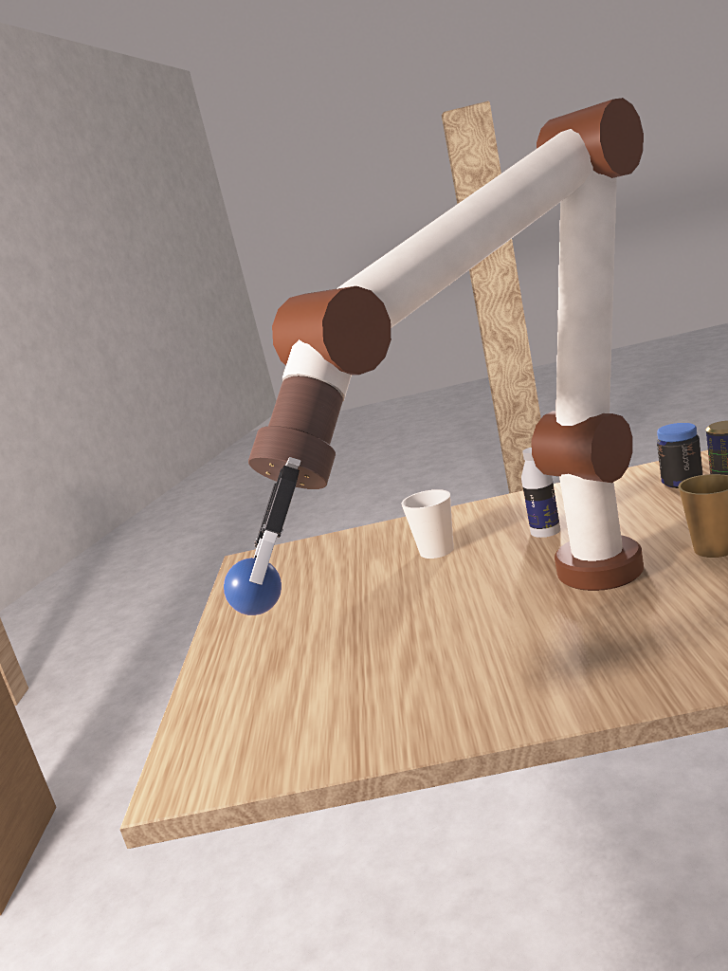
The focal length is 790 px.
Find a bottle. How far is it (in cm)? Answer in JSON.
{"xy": [539, 499], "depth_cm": 126.9}
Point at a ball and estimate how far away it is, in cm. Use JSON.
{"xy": [251, 592], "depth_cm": 75.6}
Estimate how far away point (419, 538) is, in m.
1.302
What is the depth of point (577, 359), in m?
1.029
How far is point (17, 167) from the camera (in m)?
3.823
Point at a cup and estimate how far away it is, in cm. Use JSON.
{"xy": [430, 522], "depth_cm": 127.9}
